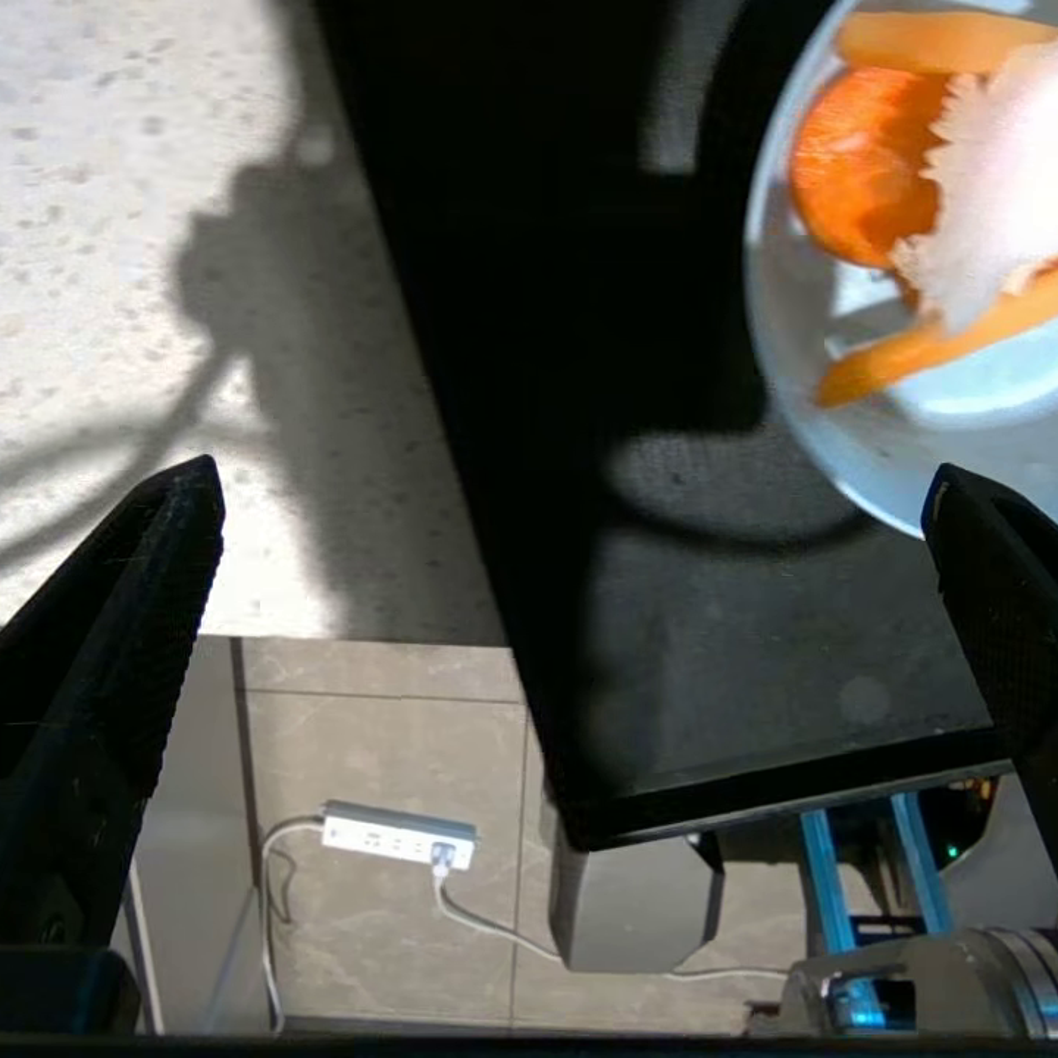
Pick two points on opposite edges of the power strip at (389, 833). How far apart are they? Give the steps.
Real size ≈ 21.2 cm
Edge pixels: (324, 820), (474, 850)
Size in pixels = √((474 − 324)² + (850 − 820)²) = 153 px
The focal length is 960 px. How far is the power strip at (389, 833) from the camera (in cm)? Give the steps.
Depth = focal length × real size / size in pixels = 960 × 21.2 / 153 = 133.0 cm
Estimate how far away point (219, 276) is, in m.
0.22
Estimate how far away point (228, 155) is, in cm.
21.2
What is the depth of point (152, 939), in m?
0.89
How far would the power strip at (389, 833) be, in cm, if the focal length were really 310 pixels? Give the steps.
Depth = focal length × real size / size in pixels = 310 × 21.2 / 153 = 43.0 cm
